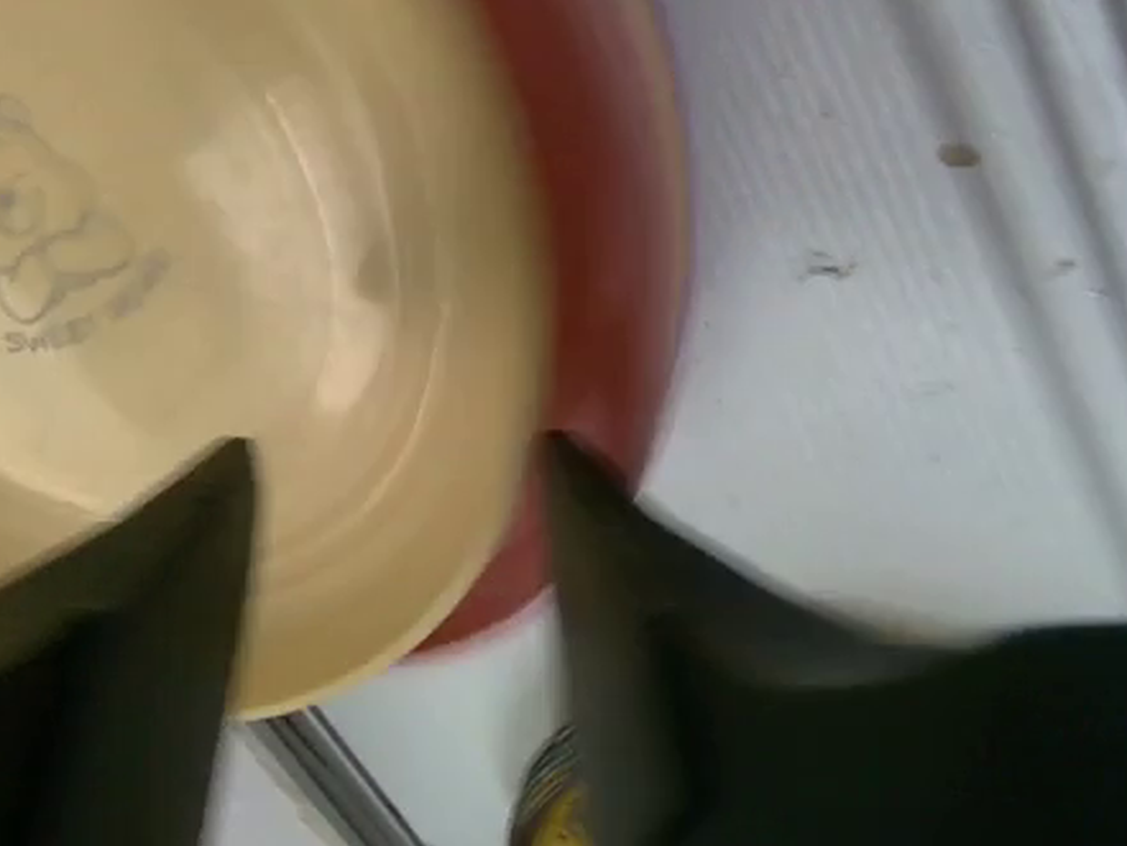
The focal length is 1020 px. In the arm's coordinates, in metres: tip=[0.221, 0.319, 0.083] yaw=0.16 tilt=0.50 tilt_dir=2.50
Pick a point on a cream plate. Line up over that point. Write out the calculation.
Cream plate: pixel (62, 118)
Where the gripper would land: (436, 375)
Offset right in the image ≈ -0.069 m
Offset up in the image ≈ 0.034 m
Image right, in the arm's axes = (cos(yaw), sin(yaw)) = (cos(0.16), sin(0.16)) = (0.987, 0.159)
Image up, in the arm's axes = (-sin(yaw), cos(yaw)) = (-0.159, 0.987)
Move = offset right · image right + offset up · image up = -0.069 · (0.987, 0.159) + 0.034 · (-0.159, 0.987) = (-0.074, 0.023) m
Goal = tip + move = (0.221, 0.319) + (-0.074, 0.023) = (0.147, 0.342) m
Length of the move = √((-0.074)² + 0.023²) = 0.077 m
Lined up already (within 0.02 m)? 0.077 ≥ 0.02, so no
